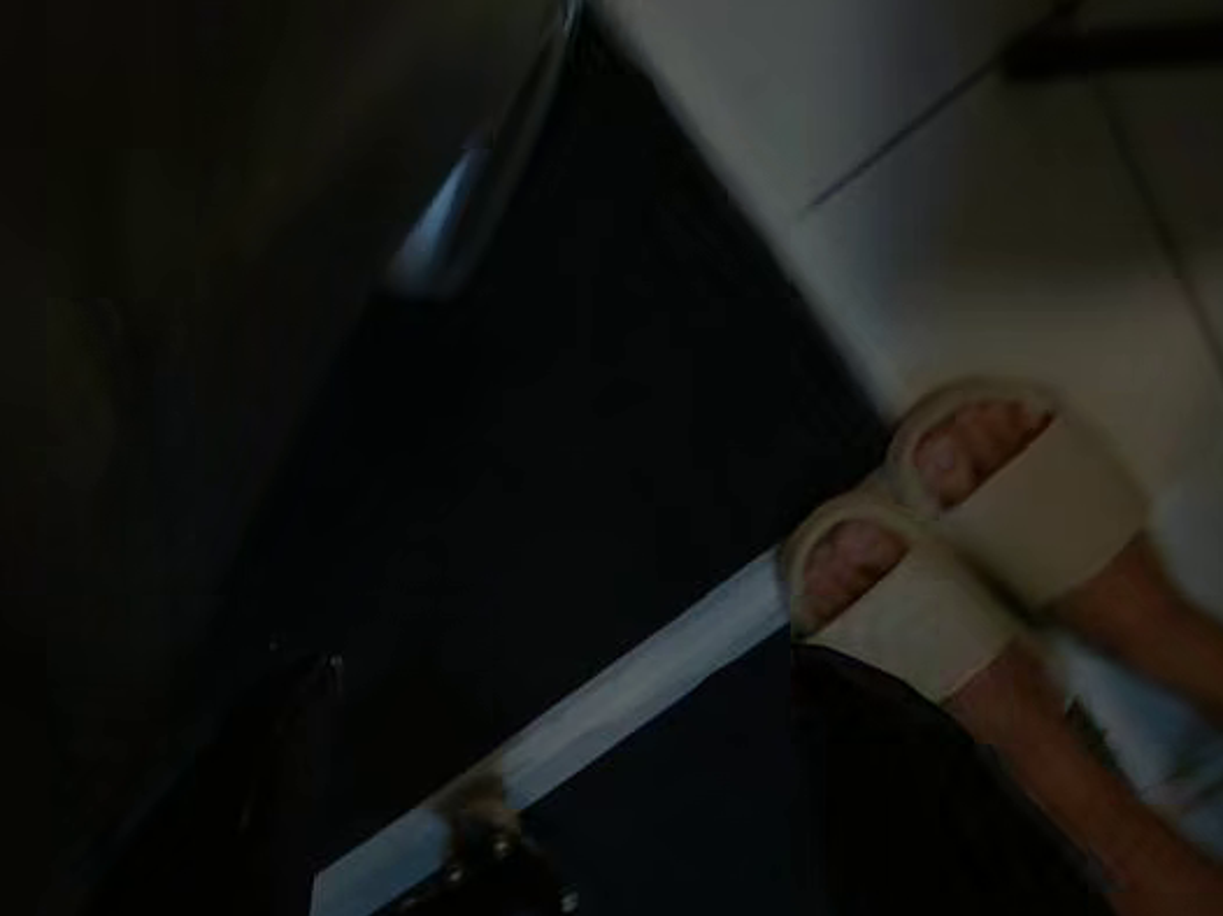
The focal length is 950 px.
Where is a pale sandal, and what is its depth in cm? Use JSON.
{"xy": [1047, 521], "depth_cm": 51.7}
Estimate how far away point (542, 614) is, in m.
0.57
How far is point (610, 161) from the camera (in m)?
0.47
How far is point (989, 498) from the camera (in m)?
0.52
